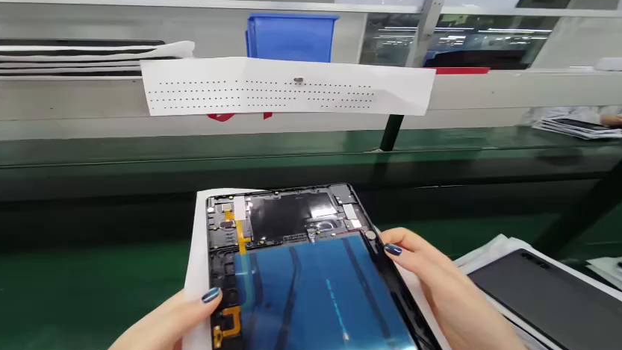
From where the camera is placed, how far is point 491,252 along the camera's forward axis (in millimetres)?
476

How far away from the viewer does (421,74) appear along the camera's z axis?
25.4 centimetres

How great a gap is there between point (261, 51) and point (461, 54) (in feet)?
2.01

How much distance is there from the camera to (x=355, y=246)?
231 mm

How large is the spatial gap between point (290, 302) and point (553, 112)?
99.94 inches

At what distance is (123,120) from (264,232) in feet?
1.25

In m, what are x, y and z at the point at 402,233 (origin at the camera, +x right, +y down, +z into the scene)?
(0.092, 0.079, 0.261)

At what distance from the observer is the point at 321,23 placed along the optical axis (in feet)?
1.63

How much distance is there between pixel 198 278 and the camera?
0.18m

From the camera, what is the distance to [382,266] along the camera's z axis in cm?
22.6

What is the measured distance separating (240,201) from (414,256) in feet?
0.54

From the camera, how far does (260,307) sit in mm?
181

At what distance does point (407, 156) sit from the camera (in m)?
1.25

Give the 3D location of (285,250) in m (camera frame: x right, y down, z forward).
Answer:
(-0.024, 0.087, 0.211)

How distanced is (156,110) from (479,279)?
548 millimetres

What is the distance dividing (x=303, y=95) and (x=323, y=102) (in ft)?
0.08

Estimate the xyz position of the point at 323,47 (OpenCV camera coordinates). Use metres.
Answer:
(0.027, -0.406, 0.528)

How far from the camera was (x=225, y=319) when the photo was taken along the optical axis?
0.562ft
